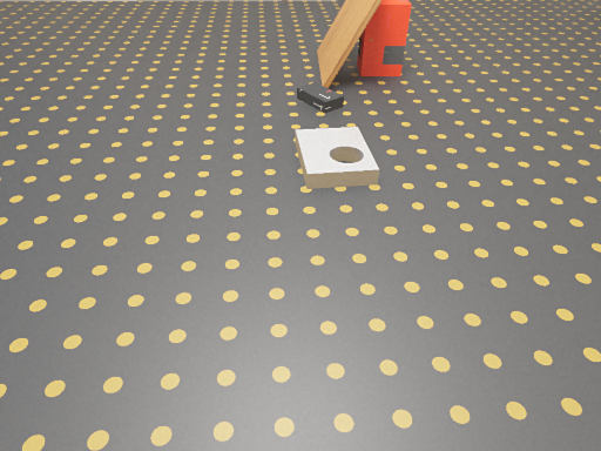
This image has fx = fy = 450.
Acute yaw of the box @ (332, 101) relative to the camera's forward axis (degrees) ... 39
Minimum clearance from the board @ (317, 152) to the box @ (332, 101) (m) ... 0.070
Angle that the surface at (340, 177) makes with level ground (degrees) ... 89
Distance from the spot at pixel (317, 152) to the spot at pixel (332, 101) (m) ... 0.129
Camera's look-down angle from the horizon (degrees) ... 38
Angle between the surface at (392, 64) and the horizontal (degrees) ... 90
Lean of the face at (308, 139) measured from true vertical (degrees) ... 90
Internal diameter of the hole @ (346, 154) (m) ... 0.033
